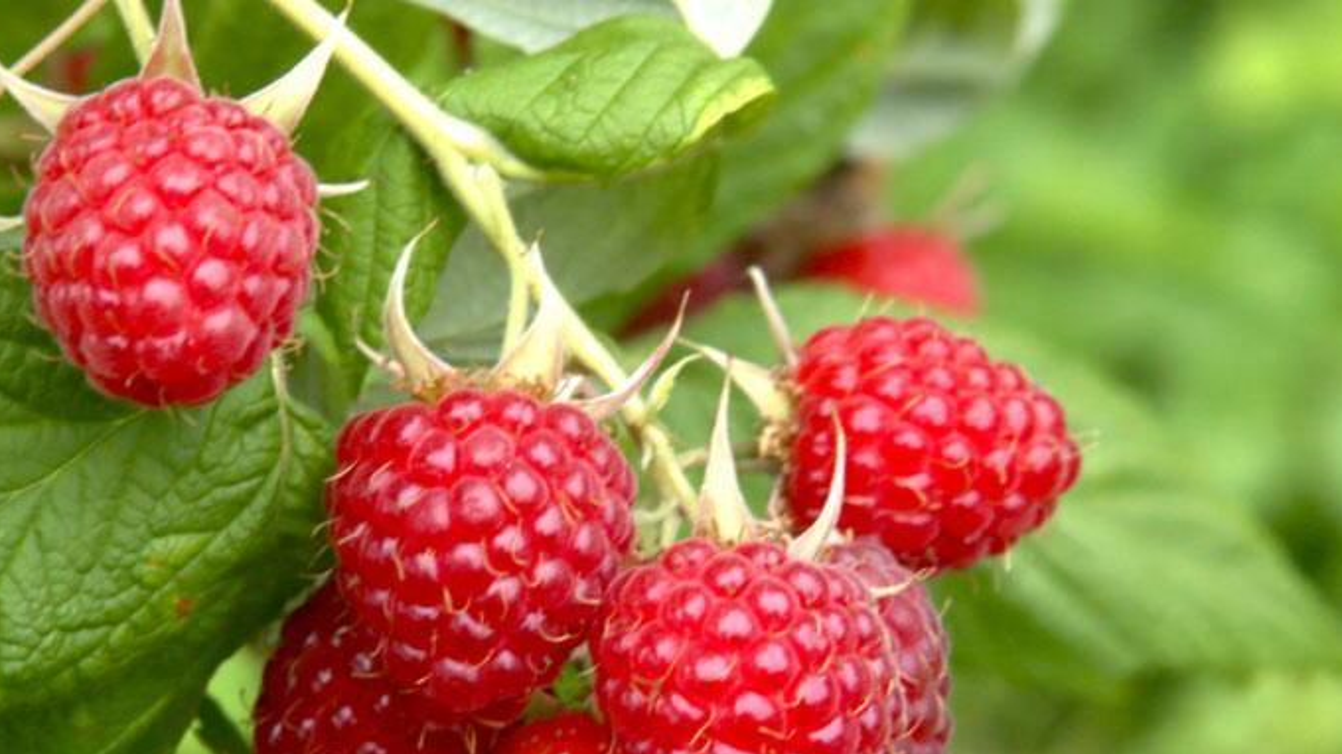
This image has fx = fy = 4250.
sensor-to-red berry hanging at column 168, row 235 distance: 10.3 inches
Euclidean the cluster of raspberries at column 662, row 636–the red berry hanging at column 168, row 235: 1.6 inches
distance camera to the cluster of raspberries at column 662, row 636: 10.8 inches
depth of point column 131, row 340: 10.5 inches
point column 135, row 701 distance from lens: 11.3 inches
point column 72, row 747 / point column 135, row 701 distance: 0.2 inches
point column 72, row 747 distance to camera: 11.3 inches
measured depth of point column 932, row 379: 11.7 inches
